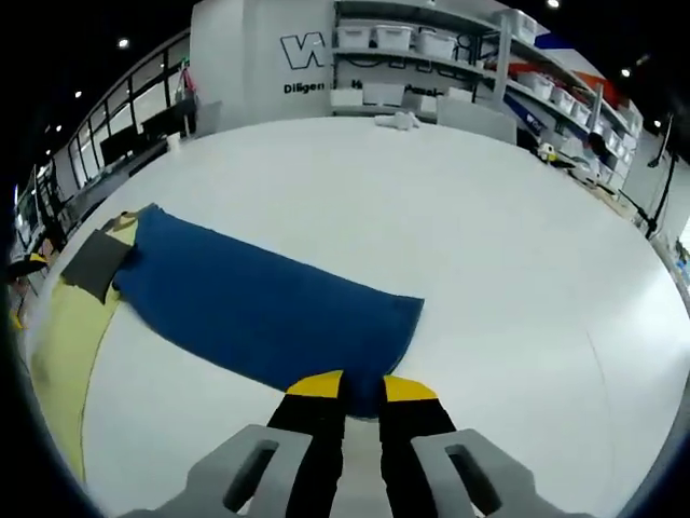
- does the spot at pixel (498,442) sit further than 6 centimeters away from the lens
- Yes
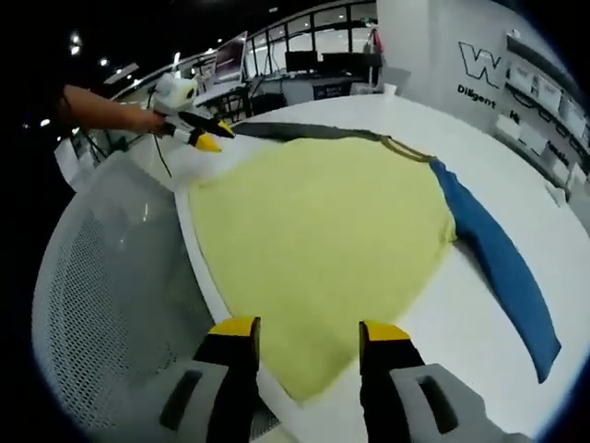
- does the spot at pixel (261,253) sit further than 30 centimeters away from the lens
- No
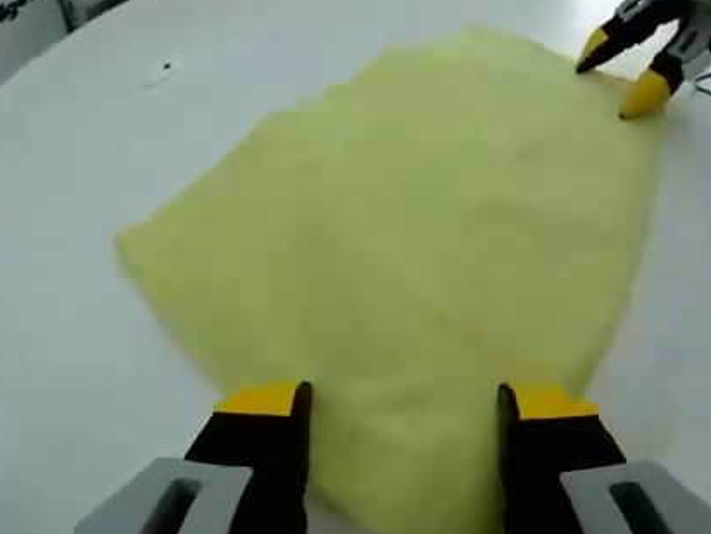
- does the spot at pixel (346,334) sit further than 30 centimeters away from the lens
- No
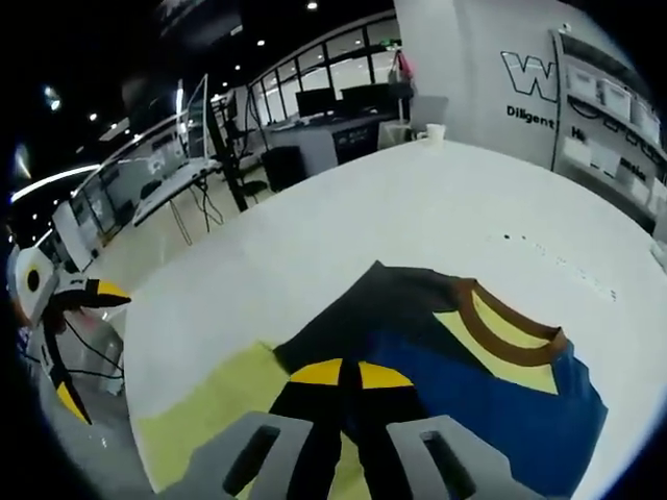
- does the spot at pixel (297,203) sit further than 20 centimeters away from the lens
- Yes
